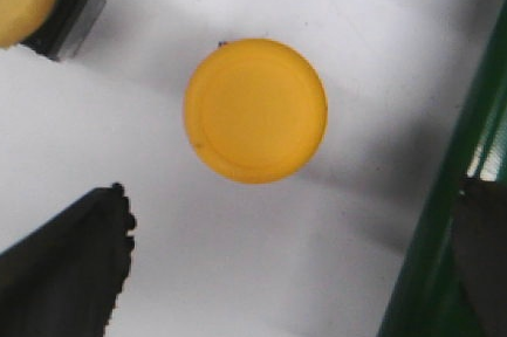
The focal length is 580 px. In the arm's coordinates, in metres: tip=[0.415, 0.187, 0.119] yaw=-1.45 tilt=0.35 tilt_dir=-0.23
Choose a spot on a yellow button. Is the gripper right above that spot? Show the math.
Yellow button: at (255, 103)
Where the gripper would land: (247, 165)
Offset right in the picture ~ -0.005 m
Offset up in the picture ~ 0.028 m
Picture right, in the arm's axes = (cos(yaw), sin(yaw)) = (cos(-1.45), sin(-1.45)) = (0.121, -0.993)
Picture up, in the arm's axes = (-sin(yaw), cos(yaw)) = (0.993, 0.121)
Move = offset right * picture right + offset up * picture up = -0.005 * (0.121, -0.993) + 0.028 * (0.993, 0.121) = (0.027, 0.008) m
Target = tip + move = (0.415, 0.187) + (0.027, 0.008) = (0.442, 0.195) m
Length of the move = sqrt(0.027**2 + 0.008**2) = 0.028 m
Lined up (within 0.02 m)? 0.028 >= 0.02, so no
